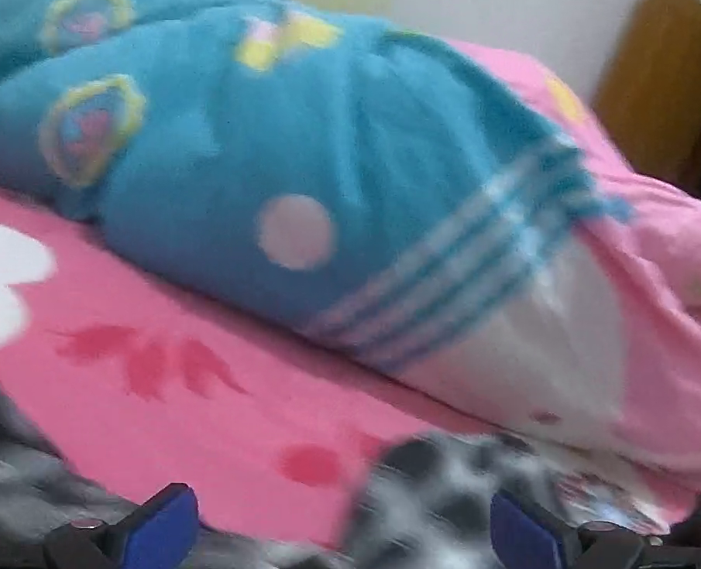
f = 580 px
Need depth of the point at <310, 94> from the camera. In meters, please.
0.458 meters
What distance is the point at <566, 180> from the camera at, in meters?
0.438 meters
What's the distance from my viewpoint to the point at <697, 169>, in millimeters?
2559 millimeters
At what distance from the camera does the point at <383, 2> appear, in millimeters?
1995 millimeters
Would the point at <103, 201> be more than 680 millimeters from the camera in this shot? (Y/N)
N
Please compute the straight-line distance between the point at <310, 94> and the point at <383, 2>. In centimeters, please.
179.1 centimeters
